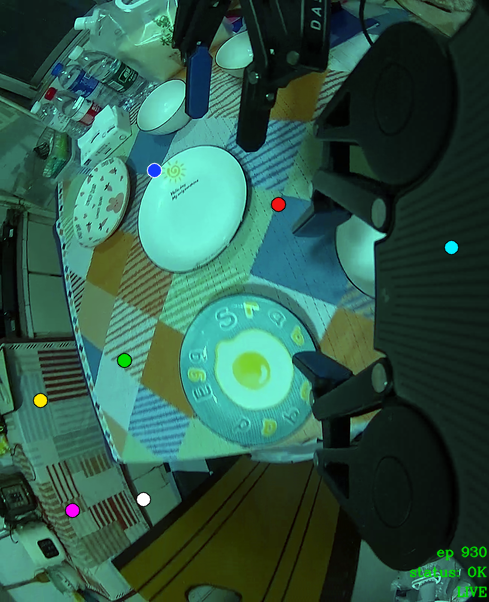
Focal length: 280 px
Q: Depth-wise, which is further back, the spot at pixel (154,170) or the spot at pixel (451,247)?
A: The spot at pixel (154,170).
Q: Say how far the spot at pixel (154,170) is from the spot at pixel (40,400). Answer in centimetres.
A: 108.2 centimetres.
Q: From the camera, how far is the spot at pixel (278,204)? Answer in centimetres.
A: 34.8 centimetres.
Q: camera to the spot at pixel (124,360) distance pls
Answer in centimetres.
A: 47.7 centimetres.
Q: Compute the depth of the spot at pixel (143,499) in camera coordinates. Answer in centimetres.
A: 110.6 centimetres.
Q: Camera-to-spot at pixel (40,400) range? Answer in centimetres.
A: 95.0 centimetres.
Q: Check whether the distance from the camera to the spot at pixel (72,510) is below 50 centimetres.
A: No.
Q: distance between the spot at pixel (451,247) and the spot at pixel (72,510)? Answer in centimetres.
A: 139.7 centimetres.
